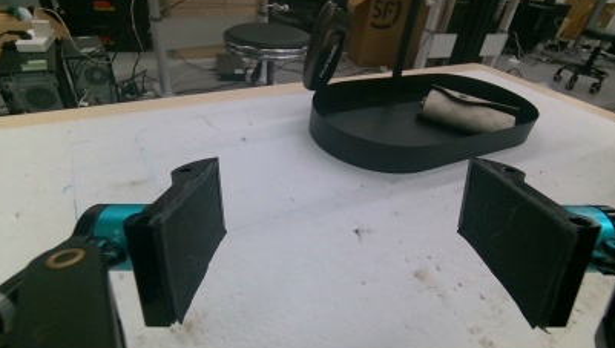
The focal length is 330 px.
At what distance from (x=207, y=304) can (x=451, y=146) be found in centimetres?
25.3

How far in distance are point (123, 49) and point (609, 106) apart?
146.49 inches

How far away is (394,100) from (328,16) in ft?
0.552

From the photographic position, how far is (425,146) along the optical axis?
0.978 feet

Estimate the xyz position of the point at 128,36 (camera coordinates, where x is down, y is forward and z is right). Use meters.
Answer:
(-0.958, 2.317, -1.244)

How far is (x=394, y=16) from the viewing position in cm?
246.7

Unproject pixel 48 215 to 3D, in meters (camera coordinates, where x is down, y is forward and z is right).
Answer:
(0.028, 0.229, -0.177)

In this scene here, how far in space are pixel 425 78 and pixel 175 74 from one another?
2.040m

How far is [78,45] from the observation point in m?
1.386

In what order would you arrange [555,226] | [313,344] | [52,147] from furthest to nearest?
1. [52,147]
2. [313,344]
3. [555,226]

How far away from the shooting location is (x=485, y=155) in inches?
13.96

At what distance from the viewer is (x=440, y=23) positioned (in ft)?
7.308

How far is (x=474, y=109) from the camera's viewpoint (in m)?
0.382

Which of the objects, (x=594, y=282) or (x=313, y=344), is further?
(x=594, y=282)

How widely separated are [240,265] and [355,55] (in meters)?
2.754

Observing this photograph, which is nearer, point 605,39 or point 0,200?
point 0,200

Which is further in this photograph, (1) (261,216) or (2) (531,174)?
(2) (531,174)

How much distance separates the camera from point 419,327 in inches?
7.29

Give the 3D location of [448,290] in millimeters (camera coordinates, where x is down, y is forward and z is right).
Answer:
(74, 207, 89)

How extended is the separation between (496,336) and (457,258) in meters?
0.056

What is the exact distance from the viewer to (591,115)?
1.593 feet

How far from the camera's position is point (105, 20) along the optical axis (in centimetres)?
222.4

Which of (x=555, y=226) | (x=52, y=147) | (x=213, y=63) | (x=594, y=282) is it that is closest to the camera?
(x=555, y=226)
